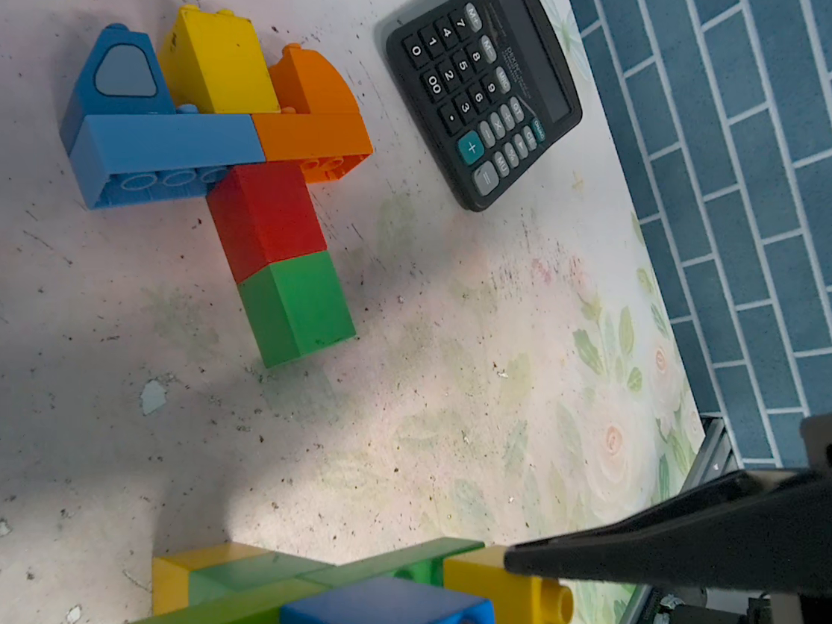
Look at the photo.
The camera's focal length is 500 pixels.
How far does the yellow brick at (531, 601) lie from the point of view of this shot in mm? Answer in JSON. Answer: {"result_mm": 129}
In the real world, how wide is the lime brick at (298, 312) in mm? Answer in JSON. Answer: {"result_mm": 43}
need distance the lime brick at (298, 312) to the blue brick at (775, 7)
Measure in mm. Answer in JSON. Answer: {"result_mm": 554}
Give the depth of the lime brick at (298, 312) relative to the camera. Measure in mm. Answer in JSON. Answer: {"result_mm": 208}
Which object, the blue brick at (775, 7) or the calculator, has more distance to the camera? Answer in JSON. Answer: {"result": "blue brick"}
